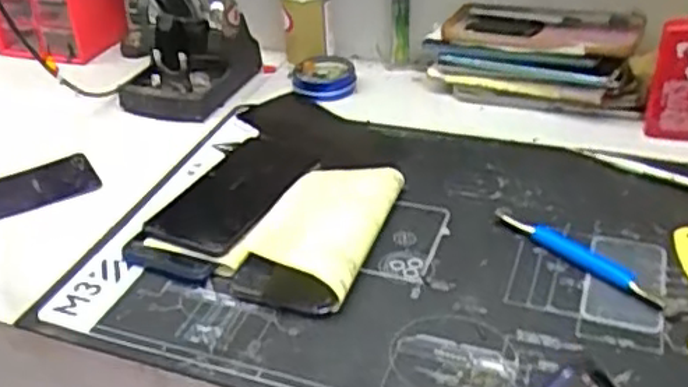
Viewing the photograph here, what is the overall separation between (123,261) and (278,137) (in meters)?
0.177

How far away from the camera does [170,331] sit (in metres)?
0.490

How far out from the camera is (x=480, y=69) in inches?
28.52

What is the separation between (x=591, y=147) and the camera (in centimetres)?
69.5

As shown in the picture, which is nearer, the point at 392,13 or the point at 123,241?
the point at 123,241

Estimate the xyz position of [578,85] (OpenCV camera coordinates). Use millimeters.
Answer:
(199, -92, 700)

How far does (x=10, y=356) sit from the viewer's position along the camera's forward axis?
506 millimetres

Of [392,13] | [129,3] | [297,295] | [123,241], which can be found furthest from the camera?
[392,13]

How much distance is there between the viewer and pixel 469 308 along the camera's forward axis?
50.9cm

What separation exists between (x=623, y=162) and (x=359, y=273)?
9.56 inches

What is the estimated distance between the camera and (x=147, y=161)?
0.764m

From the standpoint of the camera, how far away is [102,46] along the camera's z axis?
0.853 m

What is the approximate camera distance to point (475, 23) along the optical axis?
2.436 feet

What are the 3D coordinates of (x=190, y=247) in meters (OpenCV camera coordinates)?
(-0.107, 0.038, 0.545)

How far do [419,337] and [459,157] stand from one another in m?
0.220

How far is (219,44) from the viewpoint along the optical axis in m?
0.737

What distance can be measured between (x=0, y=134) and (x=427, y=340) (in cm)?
50.0

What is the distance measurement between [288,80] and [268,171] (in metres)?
0.196

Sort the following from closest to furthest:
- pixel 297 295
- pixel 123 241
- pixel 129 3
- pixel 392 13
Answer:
pixel 297 295
pixel 123 241
pixel 129 3
pixel 392 13

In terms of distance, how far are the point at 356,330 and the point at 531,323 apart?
0.345 ft

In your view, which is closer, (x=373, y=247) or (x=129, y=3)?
(x=373, y=247)

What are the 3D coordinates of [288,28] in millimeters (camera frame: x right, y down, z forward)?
(-56, -164, 784)

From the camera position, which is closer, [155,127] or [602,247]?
[602,247]
